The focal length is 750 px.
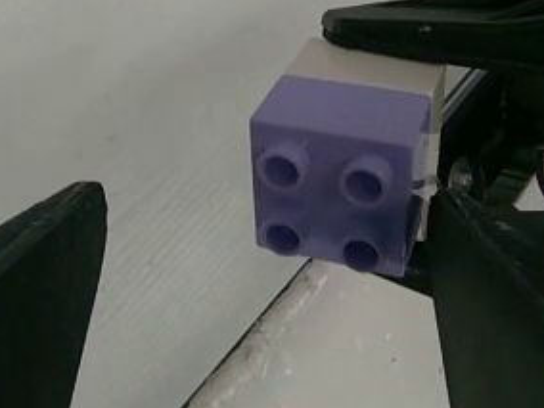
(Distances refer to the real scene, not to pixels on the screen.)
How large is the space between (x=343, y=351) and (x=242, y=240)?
12.4 cm

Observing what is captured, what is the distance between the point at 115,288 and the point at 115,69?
0.102 m

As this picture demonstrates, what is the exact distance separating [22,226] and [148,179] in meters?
0.235

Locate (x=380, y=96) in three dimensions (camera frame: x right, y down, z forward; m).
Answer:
(0.021, -0.021, 0.146)

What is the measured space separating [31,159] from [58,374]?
0.203 meters

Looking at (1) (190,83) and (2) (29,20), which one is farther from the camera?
(1) (190,83)

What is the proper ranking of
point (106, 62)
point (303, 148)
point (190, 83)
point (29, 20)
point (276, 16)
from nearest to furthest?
point (303, 148)
point (29, 20)
point (106, 62)
point (190, 83)
point (276, 16)

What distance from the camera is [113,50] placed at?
0.324 meters

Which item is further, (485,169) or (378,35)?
(485,169)

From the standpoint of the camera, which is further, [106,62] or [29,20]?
[106,62]

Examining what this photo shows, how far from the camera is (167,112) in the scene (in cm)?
35.0

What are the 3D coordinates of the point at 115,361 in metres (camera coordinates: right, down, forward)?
(-0.074, 0.073, 0.367)

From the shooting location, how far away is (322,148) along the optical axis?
0.449 feet

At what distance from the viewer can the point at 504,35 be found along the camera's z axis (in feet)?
0.476

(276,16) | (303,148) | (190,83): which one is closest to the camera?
(303,148)

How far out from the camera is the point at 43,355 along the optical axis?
0.386ft

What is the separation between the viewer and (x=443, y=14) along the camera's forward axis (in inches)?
6.25

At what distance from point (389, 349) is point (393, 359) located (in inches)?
0.40

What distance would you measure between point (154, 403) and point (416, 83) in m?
0.283

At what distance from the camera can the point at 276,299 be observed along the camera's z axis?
0.437 meters

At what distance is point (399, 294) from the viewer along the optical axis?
0.509 m

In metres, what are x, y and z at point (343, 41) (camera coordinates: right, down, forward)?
(0.016, -0.036, 0.162)

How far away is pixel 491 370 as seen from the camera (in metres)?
0.104
